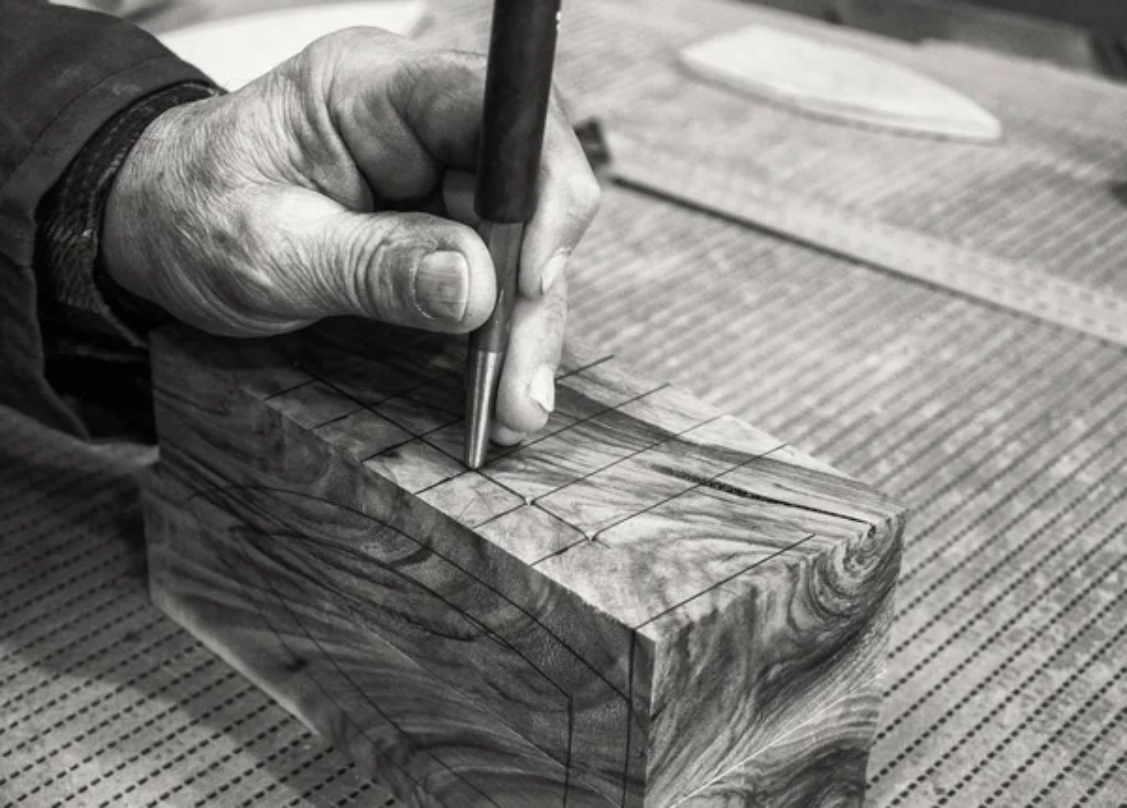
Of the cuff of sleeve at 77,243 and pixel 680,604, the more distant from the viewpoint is the cuff of sleeve at 77,243.
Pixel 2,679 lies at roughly 52.9 cm from the camera.
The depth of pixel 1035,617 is 57.0 cm.
